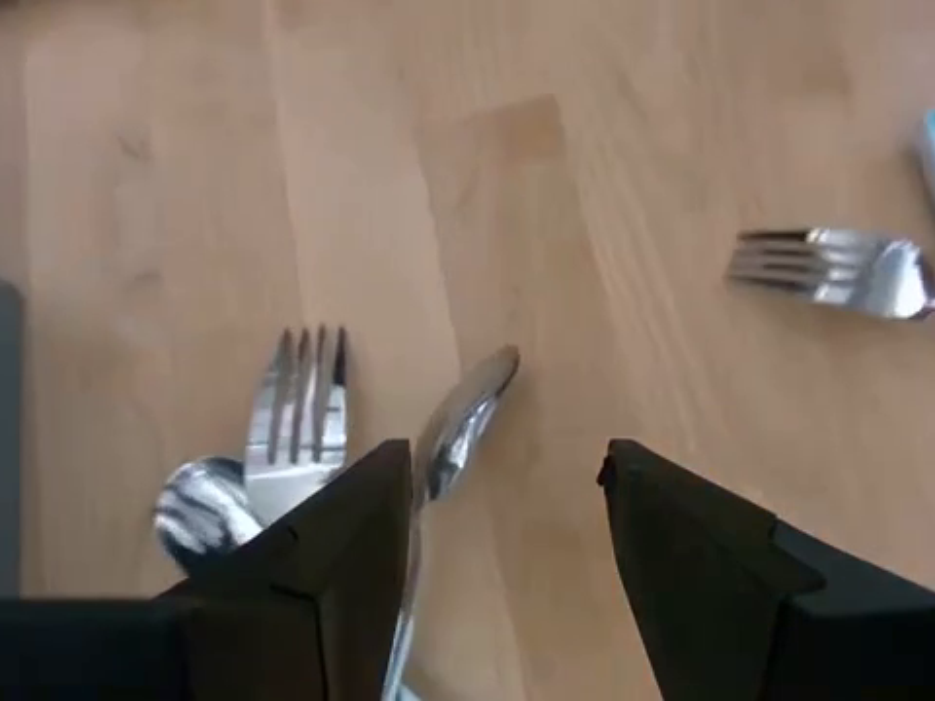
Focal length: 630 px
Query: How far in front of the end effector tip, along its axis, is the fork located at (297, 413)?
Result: around 8.2 centimeters
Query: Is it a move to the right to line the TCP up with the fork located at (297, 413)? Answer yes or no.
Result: no
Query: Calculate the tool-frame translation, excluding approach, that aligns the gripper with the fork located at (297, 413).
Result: 6.1 centimeters to the left, 2.8 centimeters down
